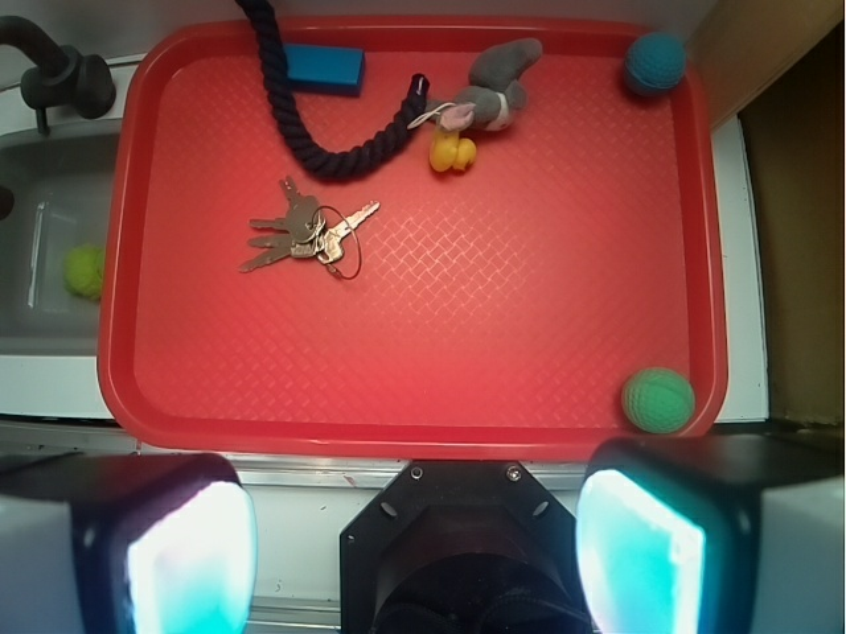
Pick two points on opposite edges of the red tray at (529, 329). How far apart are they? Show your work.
Actual span: about 42.6 cm
Opposite edges: (110, 239), (718, 239)
Apparent span = 718 - 110 = 608 px
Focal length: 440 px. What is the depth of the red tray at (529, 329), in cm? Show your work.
Depth = focal length * actual span / apparent span = 440 * 42.6 / 608 = 30.8 cm
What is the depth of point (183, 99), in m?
0.32
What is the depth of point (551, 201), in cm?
30.6
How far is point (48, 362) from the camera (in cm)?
32.6
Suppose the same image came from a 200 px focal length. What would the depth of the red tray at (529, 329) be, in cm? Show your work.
Depth = focal length * actual span / apparent span = 200 * 42.6 / 608 = 14.0 cm
